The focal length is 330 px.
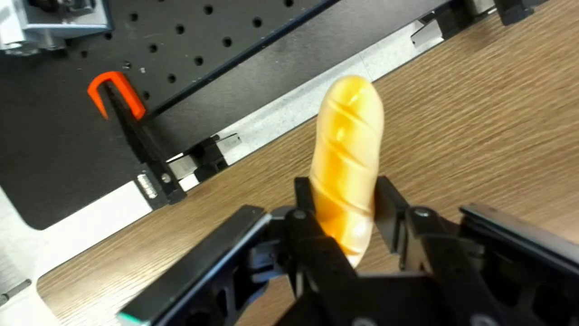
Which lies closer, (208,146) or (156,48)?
(156,48)

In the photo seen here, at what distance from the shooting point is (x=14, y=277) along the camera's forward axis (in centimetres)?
122.6

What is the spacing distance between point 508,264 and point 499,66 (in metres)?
0.171

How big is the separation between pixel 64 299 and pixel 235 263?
12.56 inches

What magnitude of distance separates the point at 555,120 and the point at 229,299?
0.253m

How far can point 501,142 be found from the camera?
9.48 inches

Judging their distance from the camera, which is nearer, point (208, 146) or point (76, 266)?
point (208, 146)

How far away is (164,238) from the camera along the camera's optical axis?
29.4 centimetres

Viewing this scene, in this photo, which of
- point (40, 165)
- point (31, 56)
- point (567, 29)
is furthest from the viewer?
point (40, 165)

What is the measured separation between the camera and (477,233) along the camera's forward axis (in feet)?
0.389

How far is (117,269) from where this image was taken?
12.15 inches

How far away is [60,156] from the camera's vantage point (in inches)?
11.27

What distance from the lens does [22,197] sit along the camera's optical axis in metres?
0.301

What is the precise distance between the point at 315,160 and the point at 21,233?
1410 mm

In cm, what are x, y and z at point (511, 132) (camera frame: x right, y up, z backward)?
(15.9, 2.3, -23.8)

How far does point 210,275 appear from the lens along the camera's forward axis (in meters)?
0.092

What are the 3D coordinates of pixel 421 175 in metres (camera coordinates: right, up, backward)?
(0.101, -0.009, -0.254)

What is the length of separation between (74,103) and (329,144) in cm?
23.2

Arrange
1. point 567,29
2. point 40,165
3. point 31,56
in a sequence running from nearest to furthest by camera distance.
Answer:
point 567,29 < point 31,56 < point 40,165

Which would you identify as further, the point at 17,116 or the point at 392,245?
the point at 17,116

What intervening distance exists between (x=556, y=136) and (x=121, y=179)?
33.7cm

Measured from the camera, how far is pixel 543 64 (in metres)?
0.226

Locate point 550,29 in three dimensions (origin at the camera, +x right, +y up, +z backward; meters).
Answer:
(0.173, 0.089, -0.220)
